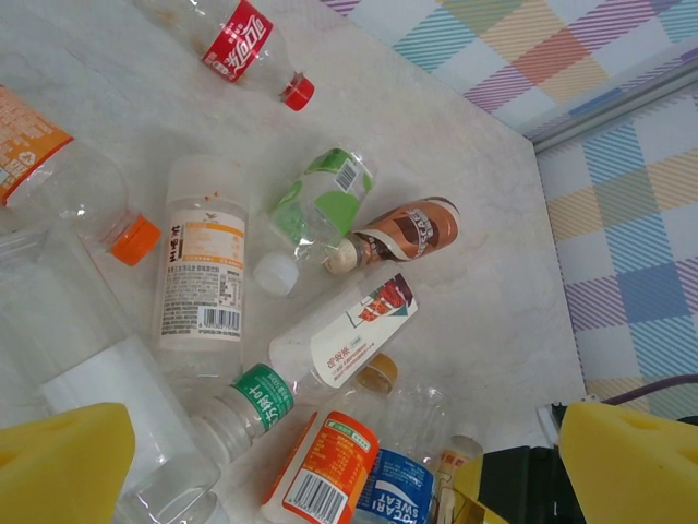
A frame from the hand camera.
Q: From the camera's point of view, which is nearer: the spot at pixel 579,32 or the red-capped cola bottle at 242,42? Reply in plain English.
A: Looking at the spot at pixel 579,32 and the red-capped cola bottle at 242,42, what sits nearer the lens is the red-capped cola bottle at 242,42.
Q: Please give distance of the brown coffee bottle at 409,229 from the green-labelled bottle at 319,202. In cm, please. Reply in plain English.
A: Between the brown coffee bottle at 409,229 and the green-labelled bottle at 319,202, the distance is 11.5 centimetres.
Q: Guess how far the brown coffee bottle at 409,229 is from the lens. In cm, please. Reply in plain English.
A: The distance from the camera to the brown coffee bottle at 409,229 is 42.0 centimetres.
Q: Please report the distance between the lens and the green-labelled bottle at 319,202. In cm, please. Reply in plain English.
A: The range from the camera to the green-labelled bottle at 319,202 is 34.4 centimetres.
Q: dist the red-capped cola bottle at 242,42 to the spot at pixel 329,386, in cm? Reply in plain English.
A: Straight-line distance, the red-capped cola bottle at 242,42 to the spot at pixel 329,386: 27.5 centimetres.
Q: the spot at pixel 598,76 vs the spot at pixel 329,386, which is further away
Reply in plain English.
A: Of the two, the spot at pixel 598,76 and the spot at pixel 329,386, the farther is the spot at pixel 598,76.
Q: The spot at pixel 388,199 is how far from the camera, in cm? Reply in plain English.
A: The range from the camera to the spot at pixel 388,199 is 49.7 centimetres.
